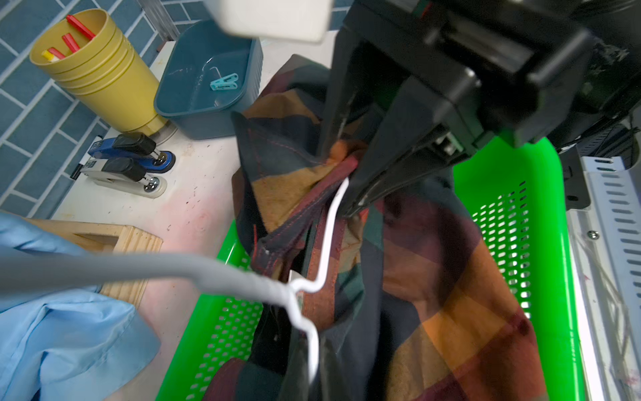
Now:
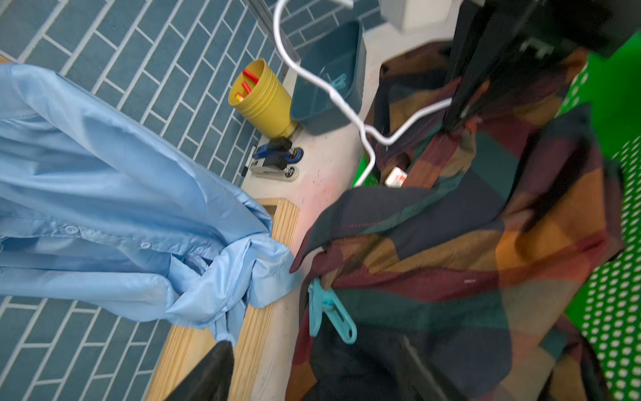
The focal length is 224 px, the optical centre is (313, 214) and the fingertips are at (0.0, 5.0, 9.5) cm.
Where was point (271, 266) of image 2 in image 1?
[84, 354]
